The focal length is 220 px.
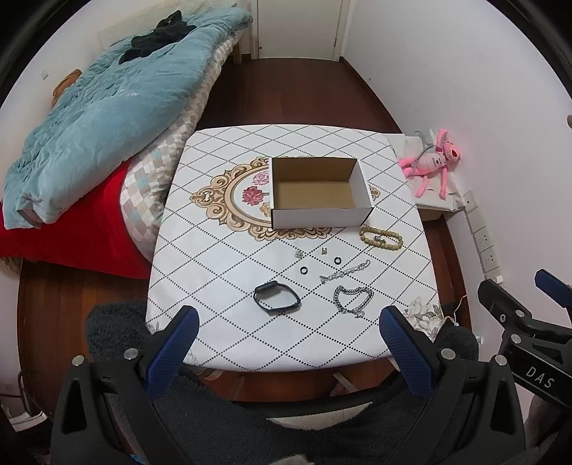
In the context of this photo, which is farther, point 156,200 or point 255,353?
point 156,200

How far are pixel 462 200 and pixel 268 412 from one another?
1037 mm

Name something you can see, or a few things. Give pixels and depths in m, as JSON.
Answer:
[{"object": "table", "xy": [228, 322], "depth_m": 0.344}]

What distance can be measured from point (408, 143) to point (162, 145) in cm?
103.7

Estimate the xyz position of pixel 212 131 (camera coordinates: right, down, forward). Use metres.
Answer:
(-0.207, -0.307, 0.525)

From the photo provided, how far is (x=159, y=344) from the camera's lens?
71mm

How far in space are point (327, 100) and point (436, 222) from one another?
1.133 m

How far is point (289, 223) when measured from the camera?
1.313 feet

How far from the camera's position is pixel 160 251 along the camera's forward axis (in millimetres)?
384

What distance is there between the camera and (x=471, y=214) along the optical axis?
0.700 meters

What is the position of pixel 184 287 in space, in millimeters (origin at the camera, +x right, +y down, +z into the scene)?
(-187, 80, 361)

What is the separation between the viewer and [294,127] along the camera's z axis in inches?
21.24

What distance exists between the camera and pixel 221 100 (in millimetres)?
1306

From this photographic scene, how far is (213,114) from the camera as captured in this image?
123.4 cm

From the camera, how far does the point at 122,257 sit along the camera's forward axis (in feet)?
1.544

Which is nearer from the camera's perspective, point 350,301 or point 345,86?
point 350,301

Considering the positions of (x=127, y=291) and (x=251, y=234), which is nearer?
(x=251, y=234)

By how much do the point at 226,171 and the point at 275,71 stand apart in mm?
1764
